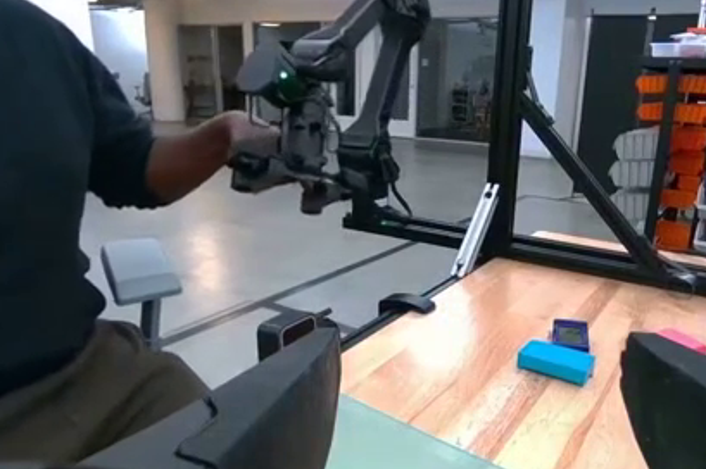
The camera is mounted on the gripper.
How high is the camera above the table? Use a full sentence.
The camera is 25.5 centimeters above the table.
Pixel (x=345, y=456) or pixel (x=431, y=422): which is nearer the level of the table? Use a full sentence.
The one that's lower is pixel (x=431, y=422).
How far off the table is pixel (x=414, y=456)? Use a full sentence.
Measured up from the table, pixel (x=414, y=456) is at 5.3 centimeters.
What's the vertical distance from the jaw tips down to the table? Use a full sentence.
The fingertips are 20.3 centimeters off the table.
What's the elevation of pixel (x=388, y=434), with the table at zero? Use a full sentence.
Relative to the table, the height of pixel (x=388, y=434) is 5.9 centimeters.
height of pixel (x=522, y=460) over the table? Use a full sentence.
Measured up from the table, pixel (x=522, y=460) is at 0.0 centimeters.
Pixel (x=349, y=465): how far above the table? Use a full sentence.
Measured up from the table, pixel (x=349, y=465) is at 2.6 centimeters.
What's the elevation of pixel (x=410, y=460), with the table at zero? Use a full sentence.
Pixel (x=410, y=460) is 5.0 centimeters above the table.
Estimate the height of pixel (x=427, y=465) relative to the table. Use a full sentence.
Pixel (x=427, y=465) is 5.3 centimeters above the table.
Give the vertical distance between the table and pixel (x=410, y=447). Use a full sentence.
Pixel (x=410, y=447) is 5.7 centimeters above the table.
